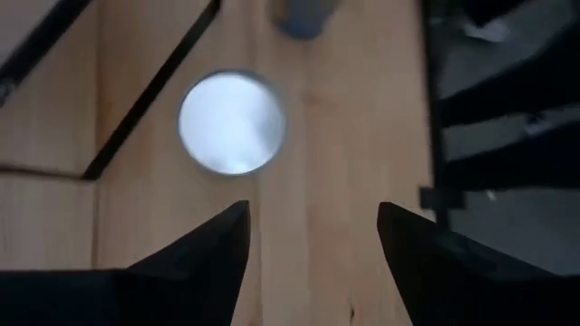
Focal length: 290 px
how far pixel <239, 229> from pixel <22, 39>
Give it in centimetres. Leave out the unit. 28.3
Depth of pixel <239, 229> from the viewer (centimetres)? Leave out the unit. 9.0
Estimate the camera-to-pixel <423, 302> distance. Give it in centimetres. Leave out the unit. 7.7
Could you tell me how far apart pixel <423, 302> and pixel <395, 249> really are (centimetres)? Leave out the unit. 1.7
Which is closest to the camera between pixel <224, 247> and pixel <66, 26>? pixel <224, 247>
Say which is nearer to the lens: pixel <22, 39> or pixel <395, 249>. pixel <395, 249>
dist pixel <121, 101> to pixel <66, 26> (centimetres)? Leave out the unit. 7.8
